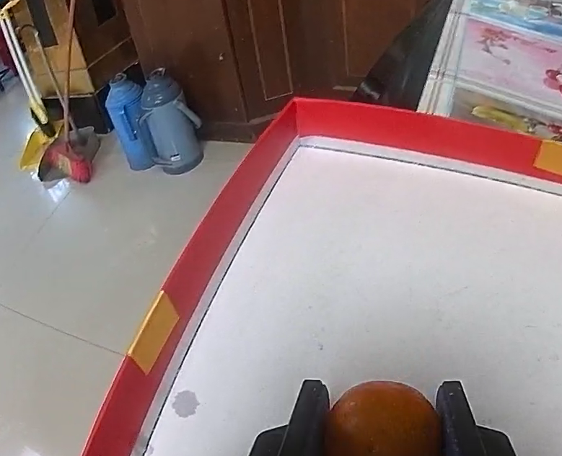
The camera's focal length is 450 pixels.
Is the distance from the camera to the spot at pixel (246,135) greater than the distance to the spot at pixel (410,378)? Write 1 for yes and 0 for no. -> 1
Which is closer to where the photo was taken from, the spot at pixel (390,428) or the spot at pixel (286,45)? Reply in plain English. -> Of the two, the spot at pixel (390,428) and the spot at pixel (286,45), the one nearest the camera is the spot at pixel (390,428).
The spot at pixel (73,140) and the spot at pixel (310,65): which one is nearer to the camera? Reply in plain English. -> Of the spot at pixel (73,140) and the spot at pixel (310,65), the one in front from the camera's view is the spot at pixel (310,65).
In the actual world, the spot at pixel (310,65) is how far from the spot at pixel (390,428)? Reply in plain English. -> The spot at pixel (310,65) and the spot at pixel (390,428) sit about 1.53 meters from each other.
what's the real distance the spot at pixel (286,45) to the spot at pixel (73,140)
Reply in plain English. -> The Euclidean distance from the spot at pixel (286,45) to the spot at pixel (73,140) measures 1.01 meters.
